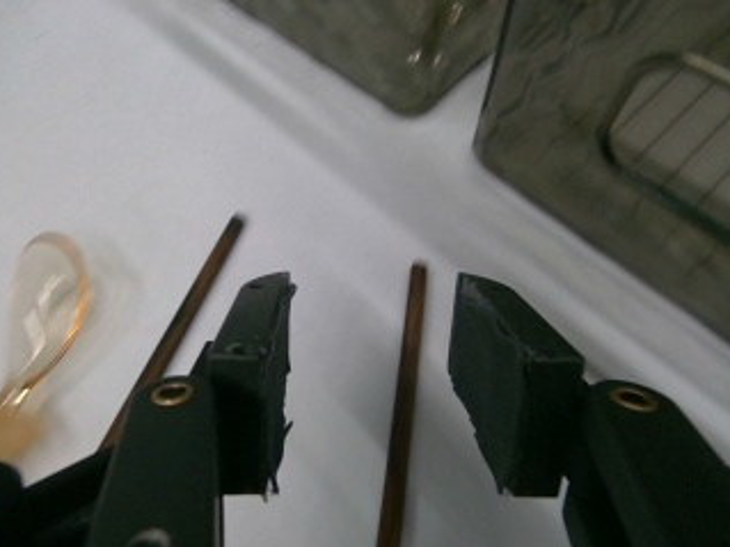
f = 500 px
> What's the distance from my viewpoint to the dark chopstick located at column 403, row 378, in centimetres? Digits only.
13.3
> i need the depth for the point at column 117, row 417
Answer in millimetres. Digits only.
133
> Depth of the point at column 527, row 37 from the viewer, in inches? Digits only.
4.4
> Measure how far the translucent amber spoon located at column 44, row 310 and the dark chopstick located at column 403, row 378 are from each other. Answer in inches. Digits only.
4.4
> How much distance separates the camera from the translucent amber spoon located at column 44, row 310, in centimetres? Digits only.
14.7
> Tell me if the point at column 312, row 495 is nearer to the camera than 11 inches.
yes
